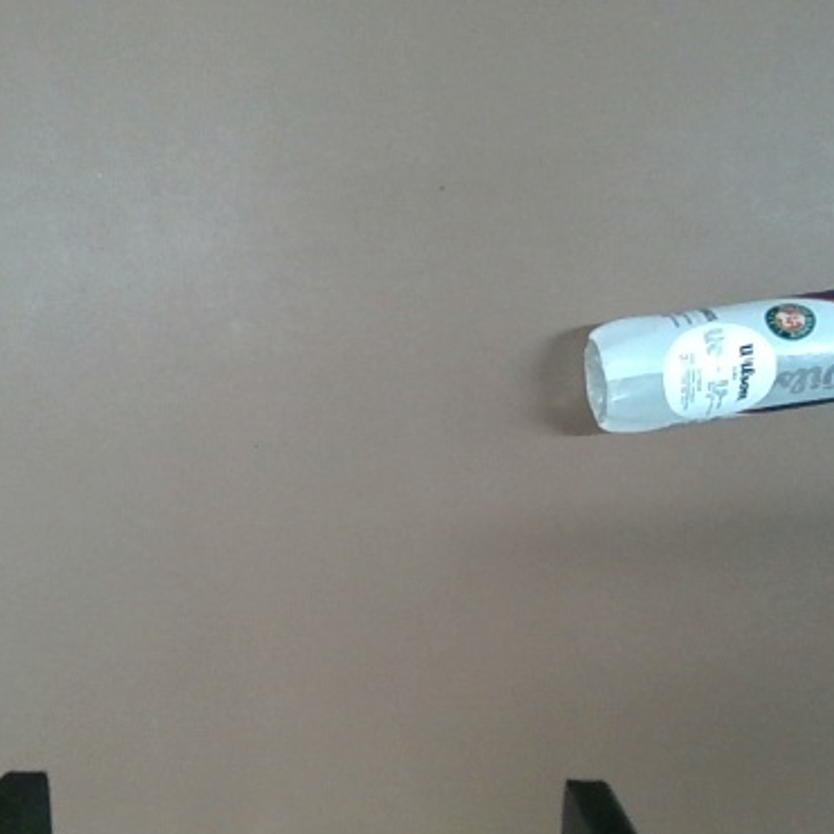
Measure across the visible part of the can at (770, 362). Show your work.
True size: about 6.8 cm
Edges: (761, 301), (777, 408)
Size in pixels = sqrt((777 - 761)^2 + (408 - 301)^2) = 108 px
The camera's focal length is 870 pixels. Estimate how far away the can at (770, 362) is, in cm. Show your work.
Depth = focal length * true size / size in pixels = 870 * 6.8 / 108 = 54.8 cm
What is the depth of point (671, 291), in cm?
60.4
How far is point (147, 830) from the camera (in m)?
0.71
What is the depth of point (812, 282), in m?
0.60
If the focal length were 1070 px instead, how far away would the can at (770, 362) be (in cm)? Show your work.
Depth = focal length * true size / size in pixels = 1070 * 6.8 / 108 = 67.4 cm
